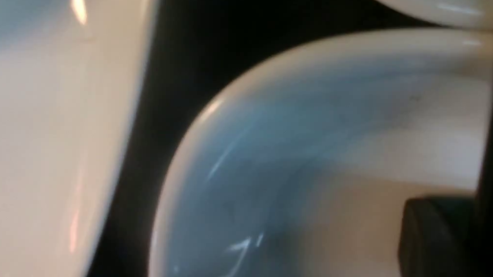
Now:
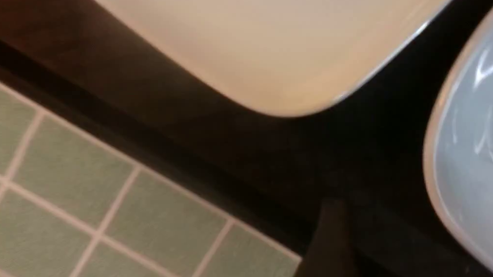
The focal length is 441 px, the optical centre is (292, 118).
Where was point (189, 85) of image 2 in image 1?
out of view
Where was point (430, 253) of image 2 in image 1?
out of view
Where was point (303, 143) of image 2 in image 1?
out of view
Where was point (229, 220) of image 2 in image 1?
out of view
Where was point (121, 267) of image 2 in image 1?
out of view
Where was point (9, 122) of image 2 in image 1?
out of view
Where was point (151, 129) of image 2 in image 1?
out of view
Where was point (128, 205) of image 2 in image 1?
out of view
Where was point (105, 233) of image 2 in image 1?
out of view
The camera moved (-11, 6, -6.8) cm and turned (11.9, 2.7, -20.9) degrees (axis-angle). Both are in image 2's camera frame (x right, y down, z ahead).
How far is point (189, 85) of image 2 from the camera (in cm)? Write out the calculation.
Match in image 1: out of view, so can't triangulate
Estimated depth: about 19.3 cm
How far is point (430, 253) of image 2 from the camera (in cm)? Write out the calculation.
Match in image 1: out of view, so can't triangulate
Estimated depth: about 19.8 cm
